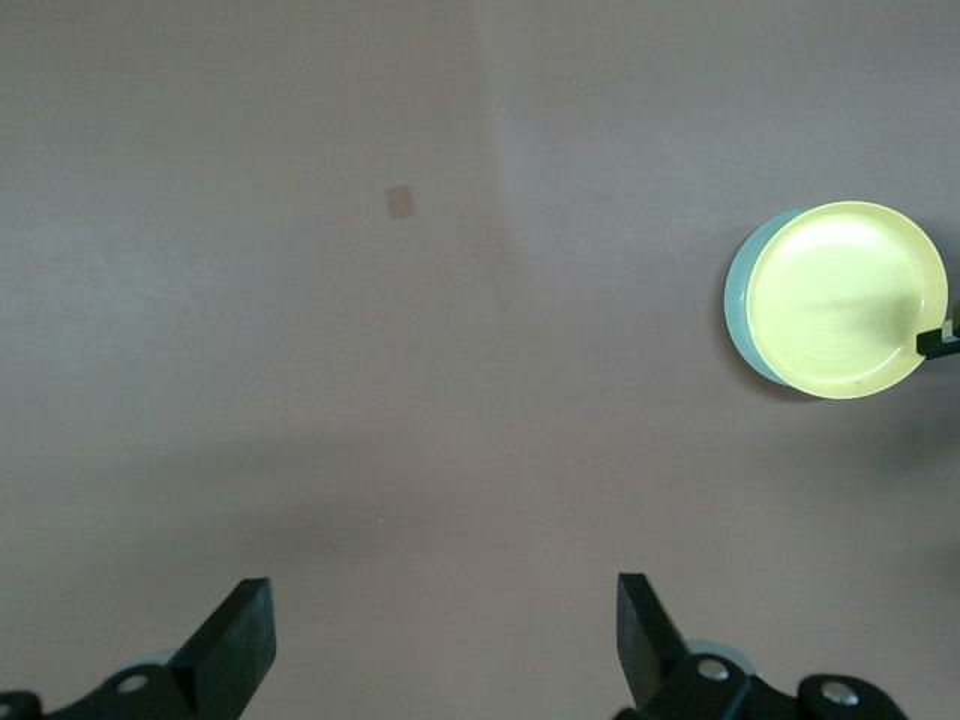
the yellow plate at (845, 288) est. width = 176mm
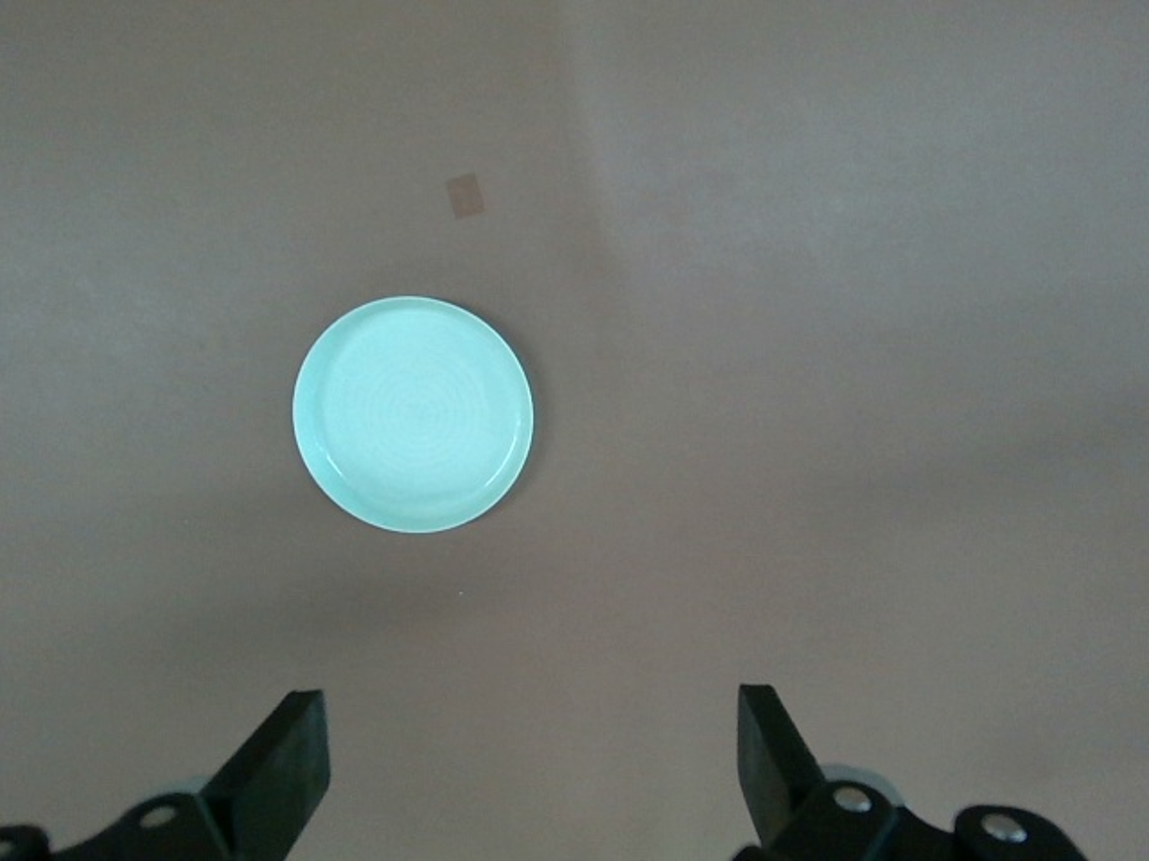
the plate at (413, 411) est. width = 186mm
